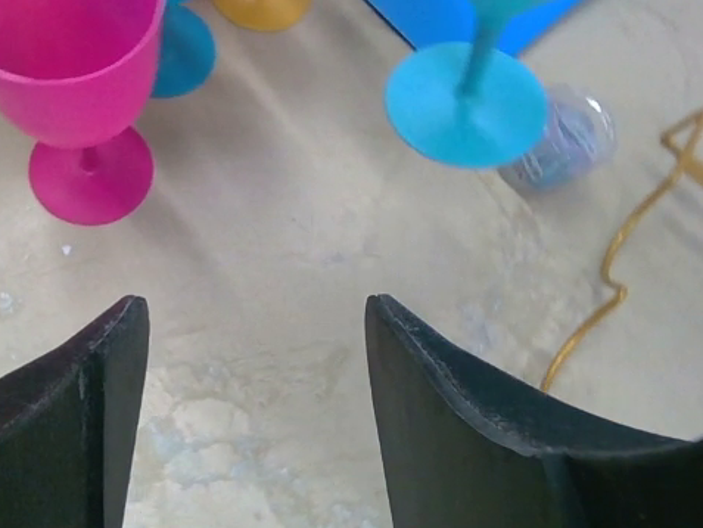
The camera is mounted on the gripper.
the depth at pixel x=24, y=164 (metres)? Close to 0.36 m.
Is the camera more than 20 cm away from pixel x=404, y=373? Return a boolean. False
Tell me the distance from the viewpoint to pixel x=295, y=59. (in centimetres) Looks like 44 cm.
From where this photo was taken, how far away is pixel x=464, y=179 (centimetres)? I'd say 45 cm.
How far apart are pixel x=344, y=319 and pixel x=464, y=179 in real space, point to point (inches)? I get 5 in.
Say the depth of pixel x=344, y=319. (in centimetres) Pixel x=344, y=319 sits about 40 cm away.
